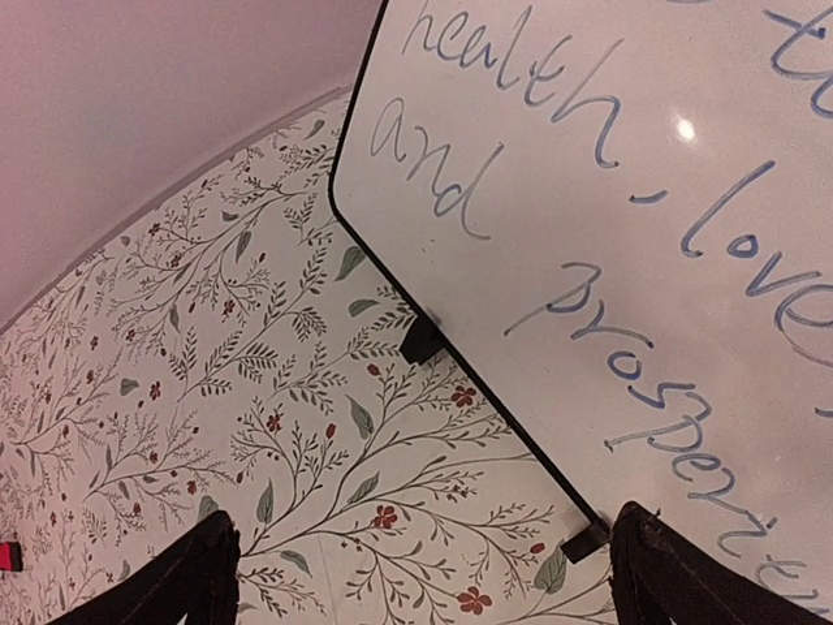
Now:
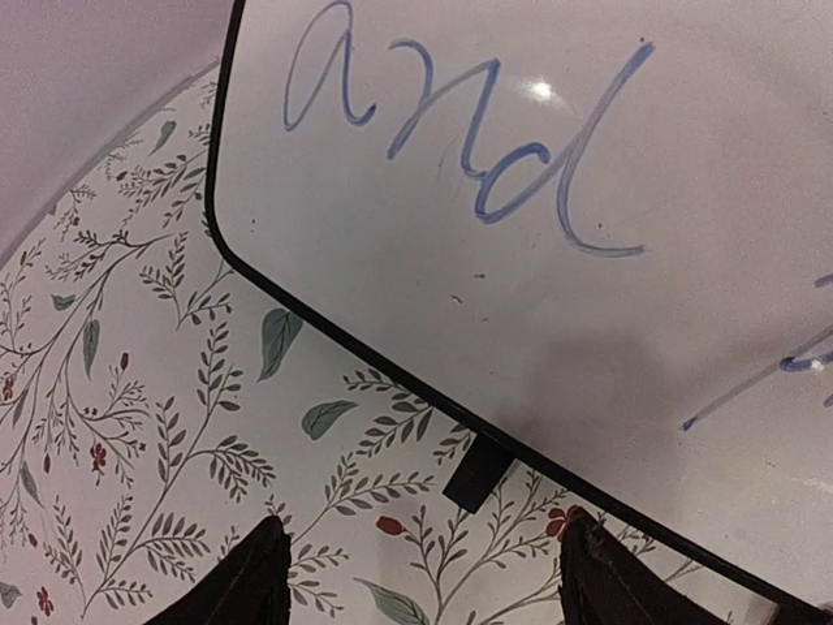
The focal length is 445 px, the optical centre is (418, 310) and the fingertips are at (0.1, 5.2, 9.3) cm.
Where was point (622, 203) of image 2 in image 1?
[484, 216]
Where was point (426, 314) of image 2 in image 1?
[411, 256]
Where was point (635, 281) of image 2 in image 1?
[486, 254]
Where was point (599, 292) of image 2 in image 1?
[473, 255]
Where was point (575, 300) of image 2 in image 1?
[464, 257]
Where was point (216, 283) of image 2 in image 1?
[327, 225]
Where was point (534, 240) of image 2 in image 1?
[452, 227]
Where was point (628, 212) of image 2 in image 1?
[485, 221]
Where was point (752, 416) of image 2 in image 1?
[535, 334]
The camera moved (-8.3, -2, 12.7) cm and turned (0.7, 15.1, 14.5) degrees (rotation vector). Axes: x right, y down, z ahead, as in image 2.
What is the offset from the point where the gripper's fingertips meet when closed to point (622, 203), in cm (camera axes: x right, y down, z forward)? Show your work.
Same point in image 1: (484, 216)
Lens distortion: significant, but it mostly cancels in the depth
Without the rotation = (484, 216) rotated by (-0.7, -15.1, -14.5) degrees = (342, 223)
Shift in x = 342 - 622 = -280 px
Pixels from centre = 342 - 418 = -76 px
Depth = (focal length * move right - pixels from centre * move ahead) / shift = (445 * (-8.3) - (-76) * 12.7) / (-280) = (-3693.5 - (-965.2)) / (-280) = -2728.3 / (-280) = 9.7 cm
Right of the camera: about 4.9 cm
Down from the camera: about -2.6 cm
Offset = (right, down, depth) - fingertips = (4.9, -2.6, 9.7) - (0.1, 5.2, 9.3) = (4.8, -7.8, 0.4) cm
Would closing now pinch that exact spot? no
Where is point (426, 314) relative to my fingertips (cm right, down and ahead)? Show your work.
Same point in image 1: (411, 256)
Lens distortion: small
Without the rotation = (411, 256) rotated by (-0.7, -15.1, -14.5) degrees = (278, 278)
Shift in x = 278 - 426 = -148 px
Pixels from centre = 278 - 418 = -140 px
Depth = (focal length * move right - pixels from centre * move ahead) / shift = (445 * (-8.3) - (-140) * 12.7) / (-148) = (-3693.5 - (-1778)) / (-148) = -1915.5 / (-148) = 12.9 cm
Right of the camera = (x - centre x) * depth / focal length = (426 - 418) * 12.9 / 445 = 0.2 cm
Down from the camera = (y - centre y) * depth / focal length = (314 - 310) * 12.9 / 445 = 0.1 cm
Offset = (right, down, depth) - fingertips = (0.2, 0.1, 12.9) - (0.1, 5.2, 9.3) = (0.1, -5.1, 3.6) cm
Would closing now pinch that exact spot? no
